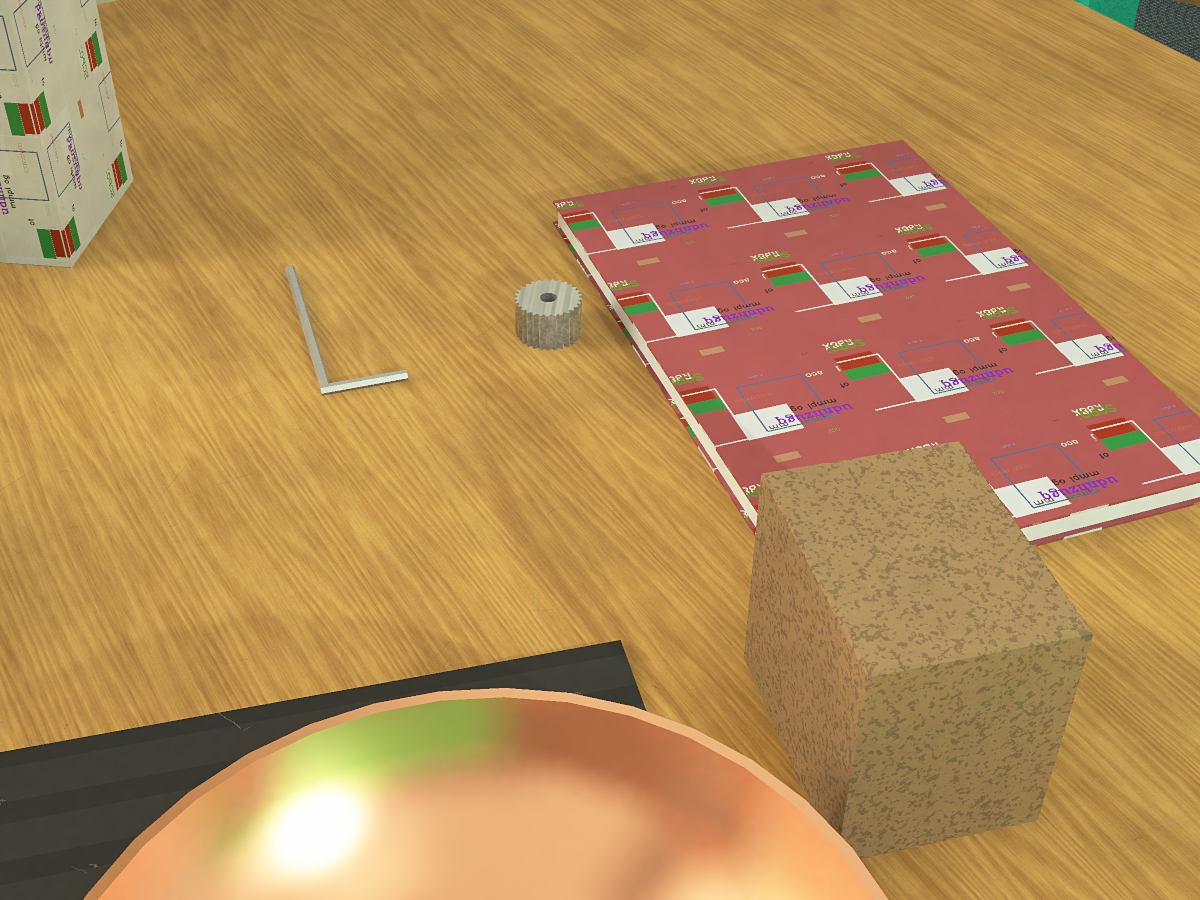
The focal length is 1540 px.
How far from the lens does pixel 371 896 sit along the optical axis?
0.368 m

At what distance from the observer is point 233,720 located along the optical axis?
427mm

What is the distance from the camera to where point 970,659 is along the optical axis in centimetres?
35.3

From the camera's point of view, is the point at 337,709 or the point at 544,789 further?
the point at 337,709

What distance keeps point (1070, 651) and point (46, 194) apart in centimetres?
41.9

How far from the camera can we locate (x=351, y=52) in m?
0.763

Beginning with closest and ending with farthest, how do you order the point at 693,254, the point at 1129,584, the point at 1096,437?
1. the point at 1129,584
2. the point at 1096,437
3. the point at 693,254

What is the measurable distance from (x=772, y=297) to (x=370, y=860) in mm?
285

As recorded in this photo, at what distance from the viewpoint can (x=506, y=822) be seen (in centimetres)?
37.6

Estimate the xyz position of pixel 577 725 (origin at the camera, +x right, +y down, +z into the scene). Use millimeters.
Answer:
(-5, 67, 374)

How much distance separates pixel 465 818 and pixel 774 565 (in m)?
0.103

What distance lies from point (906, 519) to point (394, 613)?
0.526 feet

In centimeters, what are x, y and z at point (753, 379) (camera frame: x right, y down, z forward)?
(5.3, -2.5, 53.6)

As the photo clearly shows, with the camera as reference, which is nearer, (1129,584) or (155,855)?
(155,855)

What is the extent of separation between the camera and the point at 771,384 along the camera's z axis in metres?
0.534

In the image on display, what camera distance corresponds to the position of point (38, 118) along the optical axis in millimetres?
569

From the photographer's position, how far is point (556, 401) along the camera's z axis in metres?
0.543
